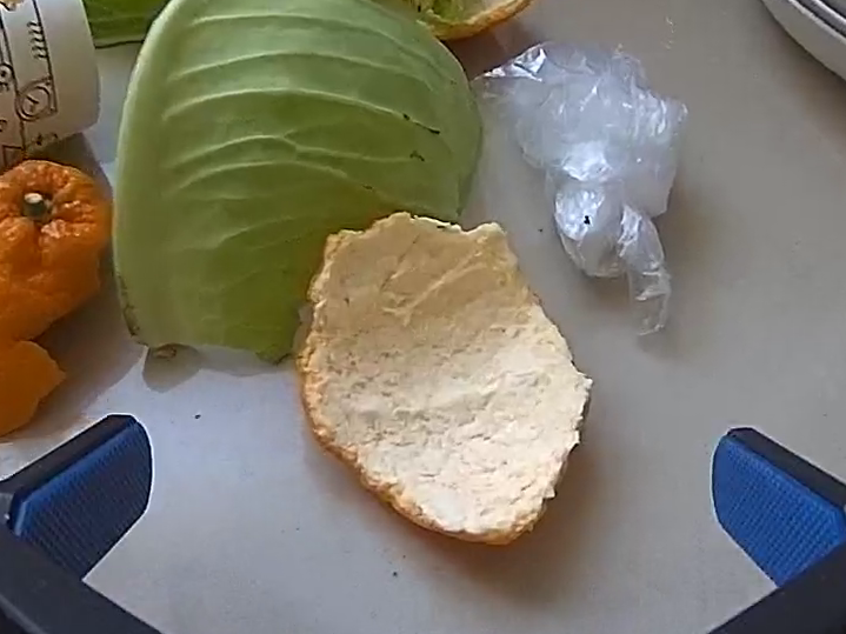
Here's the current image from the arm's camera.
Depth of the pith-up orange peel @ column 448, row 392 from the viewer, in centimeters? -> 19.0 centimeters
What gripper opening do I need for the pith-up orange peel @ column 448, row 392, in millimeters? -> 62 millimeters
